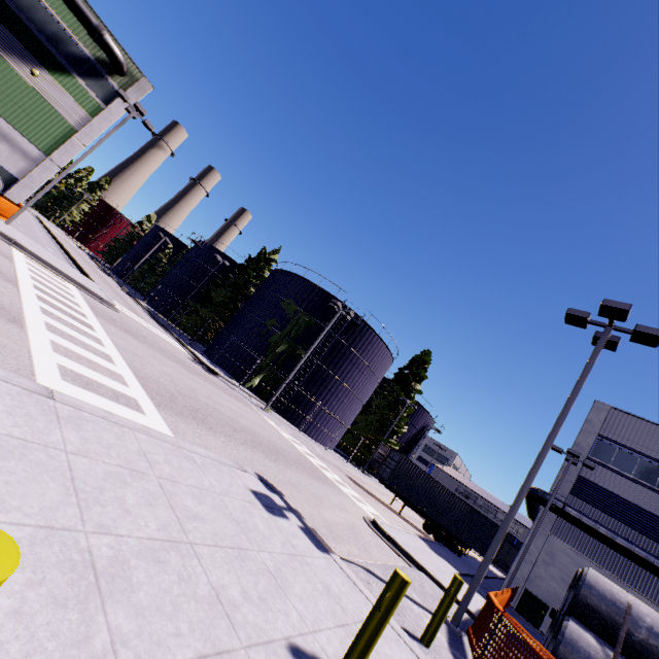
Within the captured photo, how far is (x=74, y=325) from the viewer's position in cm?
1002

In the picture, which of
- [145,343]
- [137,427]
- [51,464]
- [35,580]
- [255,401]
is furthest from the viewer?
[255,401]

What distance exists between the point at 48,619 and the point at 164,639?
852 millimetres

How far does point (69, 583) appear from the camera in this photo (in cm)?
241

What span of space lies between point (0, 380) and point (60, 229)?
312 feet

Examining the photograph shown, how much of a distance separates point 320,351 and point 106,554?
28.8m

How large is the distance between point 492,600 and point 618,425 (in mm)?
22303

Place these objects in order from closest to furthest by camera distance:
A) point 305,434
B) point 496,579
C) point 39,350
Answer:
1. point 39,350
2. point 305,434
3. point 496,579

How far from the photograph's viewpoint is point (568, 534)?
2112 cm

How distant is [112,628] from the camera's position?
2.33 meters

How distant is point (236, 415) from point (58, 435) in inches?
465

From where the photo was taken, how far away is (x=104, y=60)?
24938 mm

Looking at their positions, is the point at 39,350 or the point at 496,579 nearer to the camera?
the point at 39,350

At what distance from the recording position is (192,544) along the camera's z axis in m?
3.83

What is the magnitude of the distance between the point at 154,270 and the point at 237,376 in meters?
35.9

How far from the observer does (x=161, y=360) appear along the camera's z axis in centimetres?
1472

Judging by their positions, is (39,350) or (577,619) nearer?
(39,350)

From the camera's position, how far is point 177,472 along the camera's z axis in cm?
524

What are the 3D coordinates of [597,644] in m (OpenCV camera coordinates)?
(8.19, 9.60, 10.05)

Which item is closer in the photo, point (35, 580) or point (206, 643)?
point (35, 580)

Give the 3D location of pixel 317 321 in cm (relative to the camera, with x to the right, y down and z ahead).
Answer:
(-115, -75, 3200)

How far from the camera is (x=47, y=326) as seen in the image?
821cm

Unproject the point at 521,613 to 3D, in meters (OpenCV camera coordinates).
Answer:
(11.19, 16.53, 19.20)
